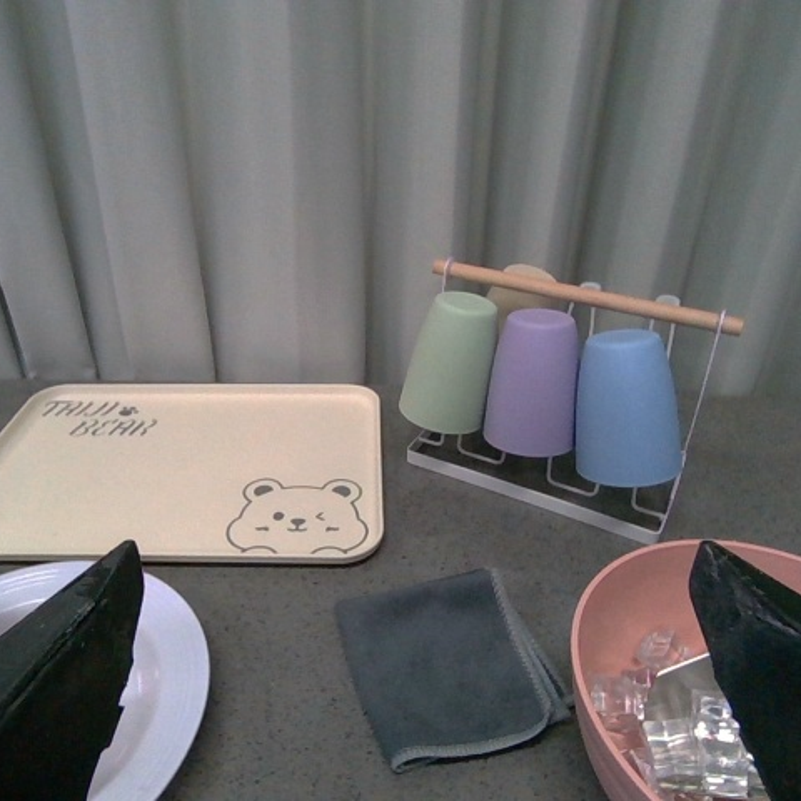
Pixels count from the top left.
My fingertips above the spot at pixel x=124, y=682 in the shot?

yes

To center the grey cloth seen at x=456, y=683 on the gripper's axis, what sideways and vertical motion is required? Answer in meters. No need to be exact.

right by 0.06 meters and down by 0.29 meters

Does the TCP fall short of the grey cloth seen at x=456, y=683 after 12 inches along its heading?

no

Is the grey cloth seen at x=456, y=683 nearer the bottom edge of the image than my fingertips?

yes

